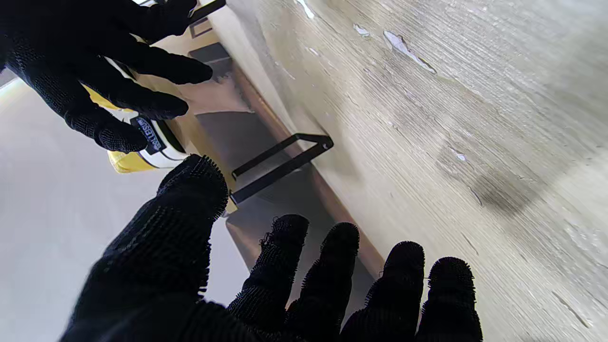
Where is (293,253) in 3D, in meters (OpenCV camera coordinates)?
(-0.002, 0.036, 0.130)

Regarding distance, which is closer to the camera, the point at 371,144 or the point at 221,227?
the point at 371,144

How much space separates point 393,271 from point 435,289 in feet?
0.058

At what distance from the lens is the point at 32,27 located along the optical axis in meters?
0.162

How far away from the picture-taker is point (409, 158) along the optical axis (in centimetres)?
19.4

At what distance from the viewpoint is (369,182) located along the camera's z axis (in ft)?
0.988

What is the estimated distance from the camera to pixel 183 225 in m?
0.067

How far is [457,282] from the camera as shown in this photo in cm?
10.0

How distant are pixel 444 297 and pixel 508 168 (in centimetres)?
6.9

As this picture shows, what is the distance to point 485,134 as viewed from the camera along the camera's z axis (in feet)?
0.395

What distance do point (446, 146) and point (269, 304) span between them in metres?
0.128

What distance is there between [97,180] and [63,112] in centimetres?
55.4

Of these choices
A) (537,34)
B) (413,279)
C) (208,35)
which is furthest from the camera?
(208,35)

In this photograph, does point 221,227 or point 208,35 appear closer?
point 221,227

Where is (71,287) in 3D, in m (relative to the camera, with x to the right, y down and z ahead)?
(-0.446, 0.208, 0.505)

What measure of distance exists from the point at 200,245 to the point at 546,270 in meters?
0.167

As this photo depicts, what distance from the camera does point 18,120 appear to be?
2.323 feet

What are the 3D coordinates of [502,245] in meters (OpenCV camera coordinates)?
(0.120, 0.037, 0.151)

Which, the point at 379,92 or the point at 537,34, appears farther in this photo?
the point at 379,92

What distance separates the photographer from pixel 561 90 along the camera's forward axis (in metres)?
0.084

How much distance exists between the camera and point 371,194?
32.1 centimetres

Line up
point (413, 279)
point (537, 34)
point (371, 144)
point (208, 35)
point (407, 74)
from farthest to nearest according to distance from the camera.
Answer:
point (208, 35)
point (371, 144)
point (407, 74)
point (413, 279)
point (537, 34)

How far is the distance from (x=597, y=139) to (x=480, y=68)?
1.80 inches
